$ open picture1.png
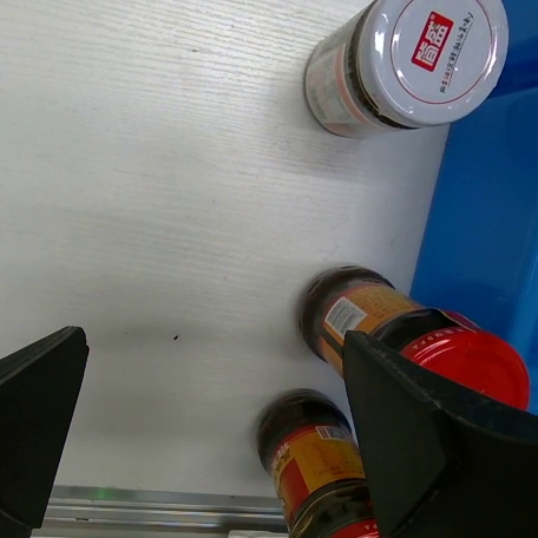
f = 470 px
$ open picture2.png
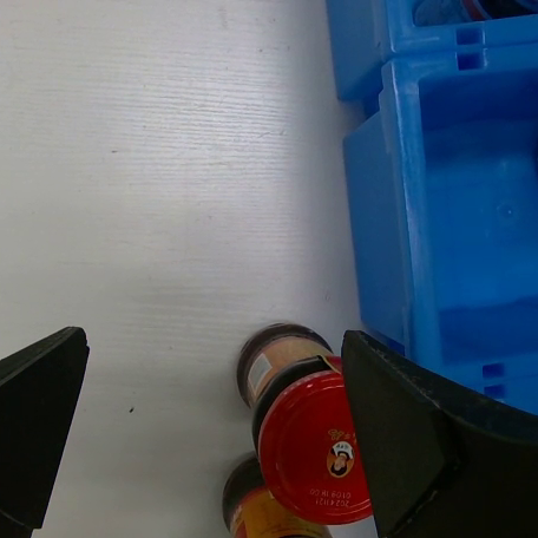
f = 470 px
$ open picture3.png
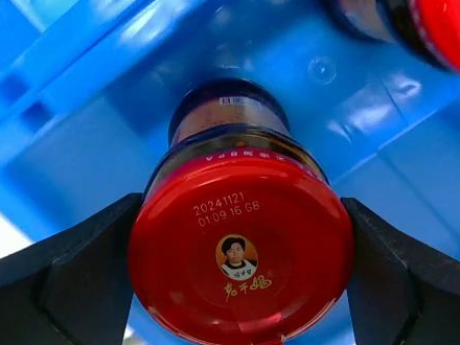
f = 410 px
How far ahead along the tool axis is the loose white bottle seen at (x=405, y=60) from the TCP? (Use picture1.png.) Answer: about 11.0cm
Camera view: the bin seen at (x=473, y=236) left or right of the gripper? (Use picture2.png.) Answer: right
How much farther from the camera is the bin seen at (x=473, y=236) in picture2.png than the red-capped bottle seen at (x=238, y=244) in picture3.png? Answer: 21.5cm
